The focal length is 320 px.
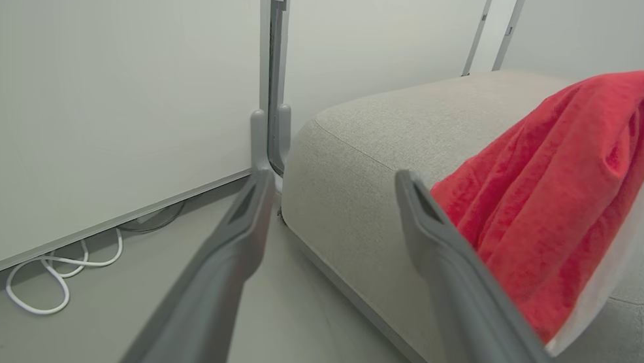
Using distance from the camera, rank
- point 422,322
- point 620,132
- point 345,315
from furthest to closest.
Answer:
1. point 345,315
2. point 422,322
3. point 620,132

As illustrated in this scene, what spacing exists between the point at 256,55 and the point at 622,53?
4.112 feet

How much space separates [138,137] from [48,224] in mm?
212

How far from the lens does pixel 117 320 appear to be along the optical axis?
583mm

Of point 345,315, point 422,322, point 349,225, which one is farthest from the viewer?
point 345,315

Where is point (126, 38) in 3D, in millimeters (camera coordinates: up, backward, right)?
(236, -523, -322)

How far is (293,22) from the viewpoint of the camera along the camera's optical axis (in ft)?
2.35

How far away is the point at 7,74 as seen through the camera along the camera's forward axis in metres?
0.45

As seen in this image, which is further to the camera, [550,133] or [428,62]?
[428,62]

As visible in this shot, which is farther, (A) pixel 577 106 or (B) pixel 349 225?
(B) pixel 349 225

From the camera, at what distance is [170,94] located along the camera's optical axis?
0.62 metres

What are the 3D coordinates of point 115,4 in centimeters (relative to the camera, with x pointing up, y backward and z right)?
(27.5, -48.8, -32.1)

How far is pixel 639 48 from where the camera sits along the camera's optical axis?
948 millimetres

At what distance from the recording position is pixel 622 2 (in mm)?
936

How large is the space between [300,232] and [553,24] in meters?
1.27

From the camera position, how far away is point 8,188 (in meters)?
0.52

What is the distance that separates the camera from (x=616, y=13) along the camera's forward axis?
3.134 feet

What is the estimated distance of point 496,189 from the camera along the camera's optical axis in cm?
20.7

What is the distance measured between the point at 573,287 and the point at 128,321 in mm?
651

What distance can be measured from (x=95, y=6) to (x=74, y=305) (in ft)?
1.66

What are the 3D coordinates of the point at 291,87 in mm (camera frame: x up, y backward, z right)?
(243, -815, -77)

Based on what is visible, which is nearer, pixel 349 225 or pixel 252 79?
pixel 349 225

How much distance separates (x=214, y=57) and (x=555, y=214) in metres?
0.64
